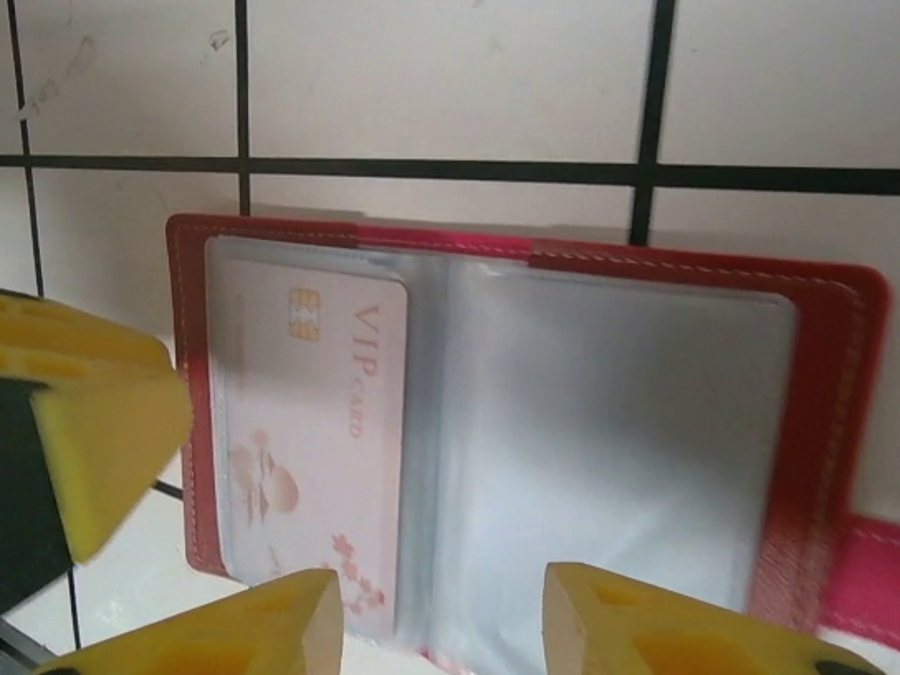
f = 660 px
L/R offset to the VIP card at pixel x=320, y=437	1.1 in left.
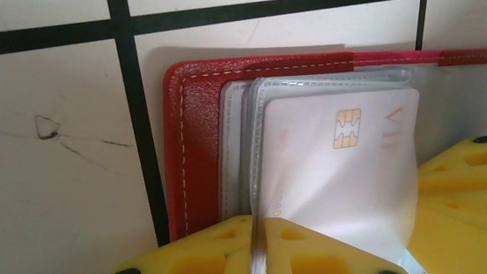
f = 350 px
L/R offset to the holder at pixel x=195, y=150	0.6 in left.
